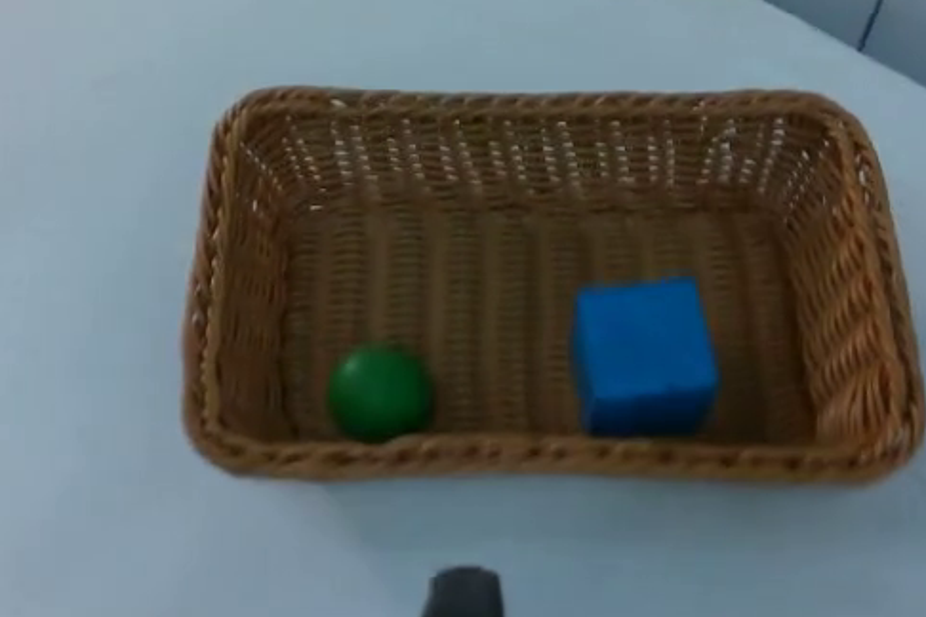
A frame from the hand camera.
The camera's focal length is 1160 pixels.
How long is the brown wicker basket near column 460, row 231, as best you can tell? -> 11.6 inches.
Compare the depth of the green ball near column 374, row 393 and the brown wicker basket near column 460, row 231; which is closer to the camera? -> The green ball.
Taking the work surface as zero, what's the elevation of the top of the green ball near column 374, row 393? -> 2.1 inches.
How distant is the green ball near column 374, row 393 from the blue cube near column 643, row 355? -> 4.3 inches.
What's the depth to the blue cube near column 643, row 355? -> 18.3 inches.
